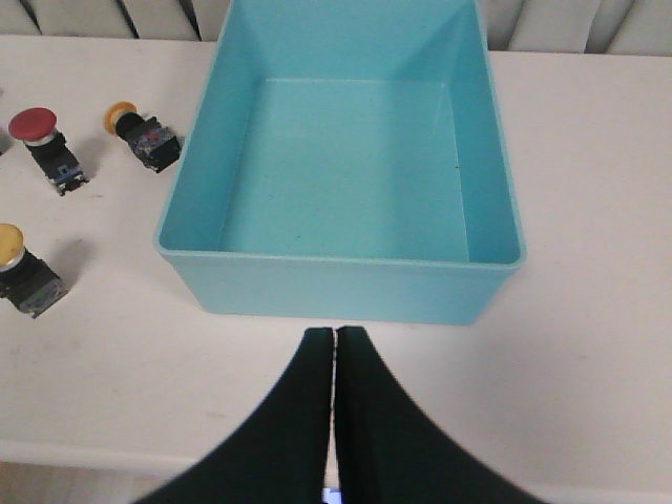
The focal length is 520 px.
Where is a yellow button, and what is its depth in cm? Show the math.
Pixel: (120, 107)
Edge pixels: (105, 128), (129, 102)
Span in pixels = √((129 - 105)² + (128 - 102)²) = 35 px
Real span ≈ 3.4 cm
Depth = focal length × real span / span in pixels = 520 × 3.4 / 35 = 50.5 cm
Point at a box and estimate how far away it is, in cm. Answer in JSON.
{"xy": [341, 191], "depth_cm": 48.4}
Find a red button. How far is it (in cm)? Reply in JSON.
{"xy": [32, 125], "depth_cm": 43.3}
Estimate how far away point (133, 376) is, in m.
0.389
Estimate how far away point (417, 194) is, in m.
0.480
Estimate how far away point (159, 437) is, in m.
0.365
